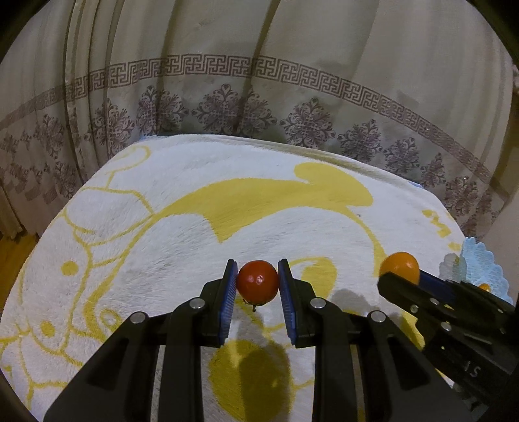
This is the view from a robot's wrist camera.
Q1. Find the true width of the small red tomato located at column 256, row 281.
A1. ~26 mm

Q2. How much distance separates the camera from the orange fruit located at column 402, row 264?
A2. ~116 mm

Q3. What is the distance between the camera and the small red tomato located at column 256, row 281?
A3. ~111 mm

Q4. What distance is there between the orange fruit located at column 402, row 264 and the small red tomato located at column 256, row 281?
A4. ~107 mm

